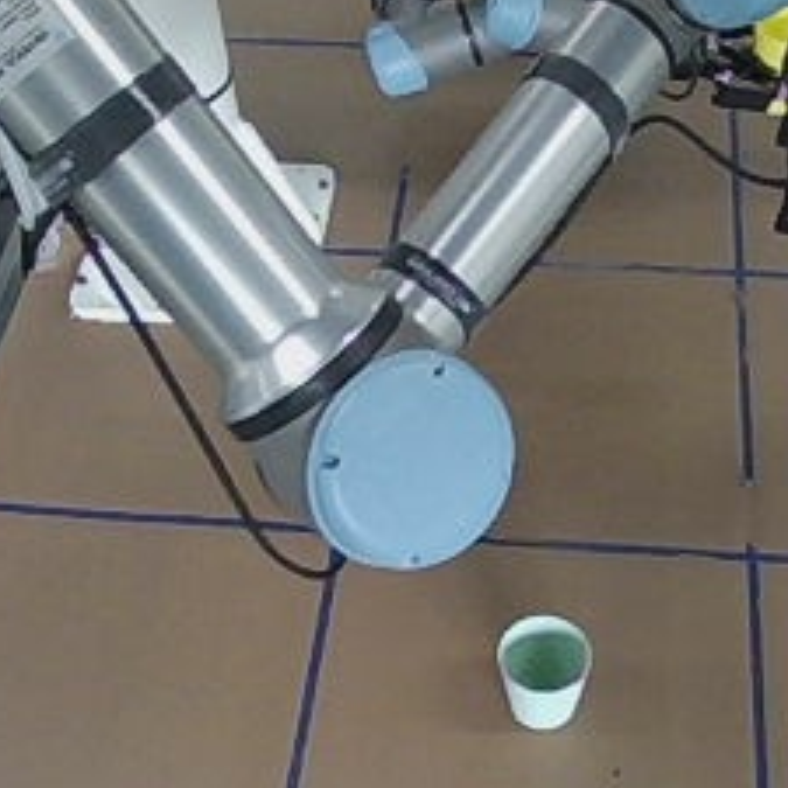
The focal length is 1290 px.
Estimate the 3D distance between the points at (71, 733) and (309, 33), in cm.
105.8
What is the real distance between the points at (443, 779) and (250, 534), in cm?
32.5
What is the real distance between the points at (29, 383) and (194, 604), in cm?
34.8
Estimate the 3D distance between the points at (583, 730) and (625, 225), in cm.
67.2
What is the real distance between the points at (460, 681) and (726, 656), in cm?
24.3
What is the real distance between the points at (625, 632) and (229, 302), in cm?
62.3
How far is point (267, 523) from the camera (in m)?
1.26
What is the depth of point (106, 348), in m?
1.39
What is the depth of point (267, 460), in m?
0.69
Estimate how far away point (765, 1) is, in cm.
75.9
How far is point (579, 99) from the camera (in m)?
0.85
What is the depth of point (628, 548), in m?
1.24
